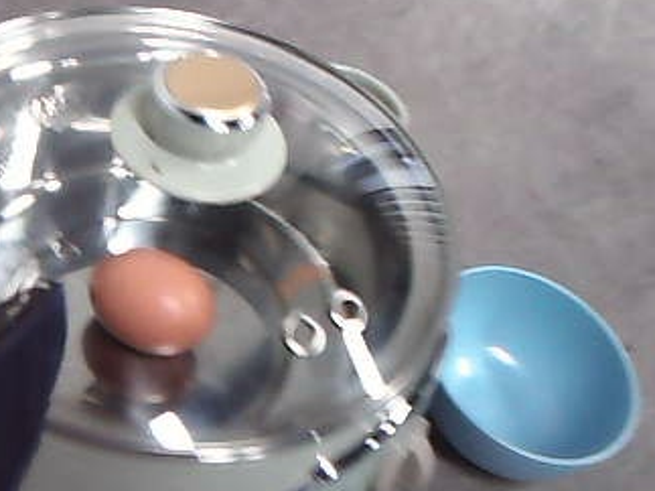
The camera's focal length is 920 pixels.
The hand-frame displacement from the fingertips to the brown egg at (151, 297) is 10.1 centimetres left, 14.6 centimetres down and 24.1 centimetres forward.
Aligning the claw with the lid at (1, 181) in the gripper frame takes 16.8 centimetres left and 9.8 centimetres down.
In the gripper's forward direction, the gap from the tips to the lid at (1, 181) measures 26.0 centimetres.
